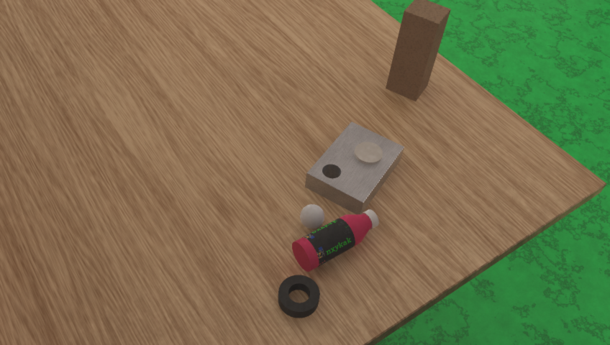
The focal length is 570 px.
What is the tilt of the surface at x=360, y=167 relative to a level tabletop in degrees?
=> 1
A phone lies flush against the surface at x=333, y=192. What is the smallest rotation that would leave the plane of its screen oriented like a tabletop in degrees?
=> 89
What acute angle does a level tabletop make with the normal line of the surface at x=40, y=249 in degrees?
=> 90
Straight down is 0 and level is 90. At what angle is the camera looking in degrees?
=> 42
